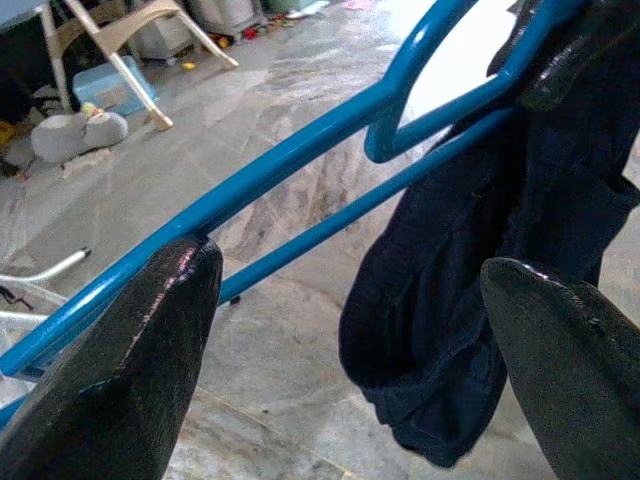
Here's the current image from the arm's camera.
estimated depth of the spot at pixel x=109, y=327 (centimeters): 6
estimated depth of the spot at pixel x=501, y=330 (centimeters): 10
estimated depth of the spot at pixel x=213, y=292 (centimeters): 9
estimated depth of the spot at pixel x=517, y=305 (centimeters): 9
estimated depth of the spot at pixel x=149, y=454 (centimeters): 7
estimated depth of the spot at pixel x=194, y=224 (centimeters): 10
